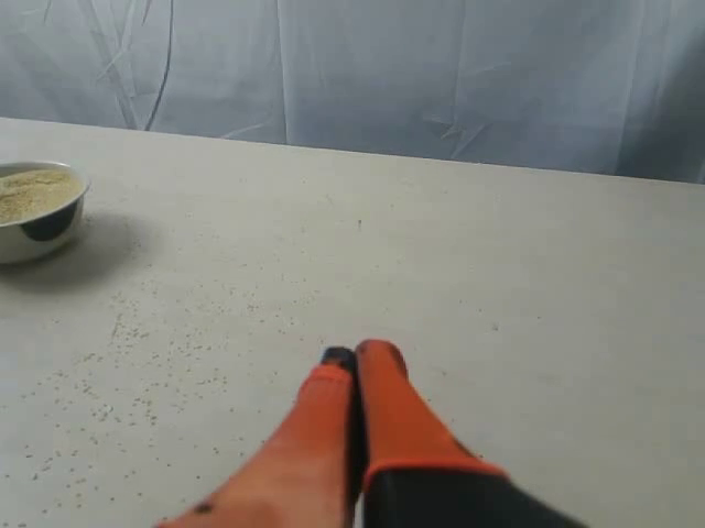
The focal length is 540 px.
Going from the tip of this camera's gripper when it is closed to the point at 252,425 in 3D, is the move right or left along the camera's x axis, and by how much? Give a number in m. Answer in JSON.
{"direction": "left", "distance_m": 0.061}

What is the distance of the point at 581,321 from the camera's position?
0.42m

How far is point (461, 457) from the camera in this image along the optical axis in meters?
0.07

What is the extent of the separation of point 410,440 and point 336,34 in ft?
2.39

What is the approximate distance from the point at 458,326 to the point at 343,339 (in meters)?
0.09

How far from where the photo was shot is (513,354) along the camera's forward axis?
386 mm

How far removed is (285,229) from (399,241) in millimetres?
109

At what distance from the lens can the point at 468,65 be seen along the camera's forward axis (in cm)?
72.2

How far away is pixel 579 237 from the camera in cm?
52.6

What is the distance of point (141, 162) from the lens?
638 millimetres

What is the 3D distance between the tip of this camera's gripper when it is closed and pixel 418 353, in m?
0.27

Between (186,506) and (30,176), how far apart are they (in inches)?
13.67

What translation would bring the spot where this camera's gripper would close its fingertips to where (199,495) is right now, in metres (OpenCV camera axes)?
(-0.081, 0.100, 0.168)

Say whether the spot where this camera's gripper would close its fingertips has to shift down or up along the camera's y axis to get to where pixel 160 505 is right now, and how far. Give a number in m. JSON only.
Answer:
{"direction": "down", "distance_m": 0.103}

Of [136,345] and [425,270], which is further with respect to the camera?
[425,270]

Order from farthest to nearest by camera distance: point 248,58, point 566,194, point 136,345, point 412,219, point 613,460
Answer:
point 248,58 > point 566,194 > point 412,219 > point 136,345 > point 613,460

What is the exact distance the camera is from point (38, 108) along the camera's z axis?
88.4 centimetres

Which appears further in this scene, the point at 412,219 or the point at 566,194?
the point at 566,194

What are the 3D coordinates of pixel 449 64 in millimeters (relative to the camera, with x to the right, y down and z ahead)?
(131, -236, 726)

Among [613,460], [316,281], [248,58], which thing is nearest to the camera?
[613,460]

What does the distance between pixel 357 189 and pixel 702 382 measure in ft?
1.18

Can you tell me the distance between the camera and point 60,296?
425 mm

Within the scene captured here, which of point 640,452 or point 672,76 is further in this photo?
point 672,76

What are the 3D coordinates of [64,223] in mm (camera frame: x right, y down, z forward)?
(-238, -14, 453)

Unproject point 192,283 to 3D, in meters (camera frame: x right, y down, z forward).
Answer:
(-0.130, 0.034, 0.444)

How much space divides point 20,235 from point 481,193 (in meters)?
0.44

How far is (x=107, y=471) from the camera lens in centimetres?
29.9
